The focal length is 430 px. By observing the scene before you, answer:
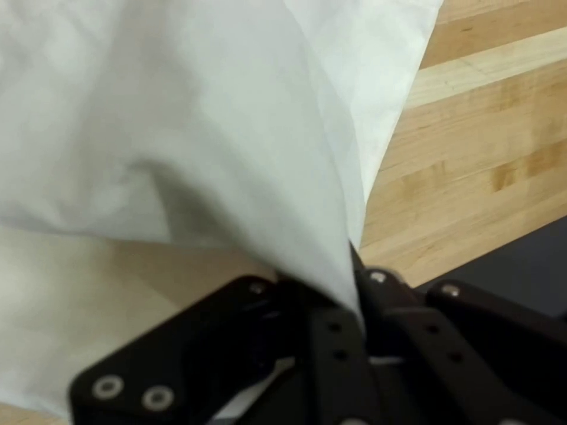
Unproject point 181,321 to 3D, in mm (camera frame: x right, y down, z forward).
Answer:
(-24, 26, 101)

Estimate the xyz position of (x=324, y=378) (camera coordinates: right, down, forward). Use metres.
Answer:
(0.007, 0.030, 0.079)

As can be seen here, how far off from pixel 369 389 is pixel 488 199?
0.367 m

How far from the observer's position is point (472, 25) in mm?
308

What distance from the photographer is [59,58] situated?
0.162 metres

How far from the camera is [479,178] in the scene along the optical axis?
38.2 centimetres

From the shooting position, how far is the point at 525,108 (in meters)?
0.371

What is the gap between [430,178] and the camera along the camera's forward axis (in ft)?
1.157

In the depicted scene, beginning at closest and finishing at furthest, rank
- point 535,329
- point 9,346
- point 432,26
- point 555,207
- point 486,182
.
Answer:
point 535,329, point 9,346, point 432,26, point 486,182, point 555,207

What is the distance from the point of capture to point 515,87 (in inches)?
13.97

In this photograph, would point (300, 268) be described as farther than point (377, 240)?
No

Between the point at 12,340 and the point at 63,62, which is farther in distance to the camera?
the point at 12,340

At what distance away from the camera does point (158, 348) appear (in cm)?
9.2

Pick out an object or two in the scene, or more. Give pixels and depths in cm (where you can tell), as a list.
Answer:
- butcher-block table (483,136): 36.2 cm
- cream tote bag (223,124)

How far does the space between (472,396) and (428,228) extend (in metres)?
0.315

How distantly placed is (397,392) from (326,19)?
0.720ft

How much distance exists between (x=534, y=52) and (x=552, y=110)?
0.066 m

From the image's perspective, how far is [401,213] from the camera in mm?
355
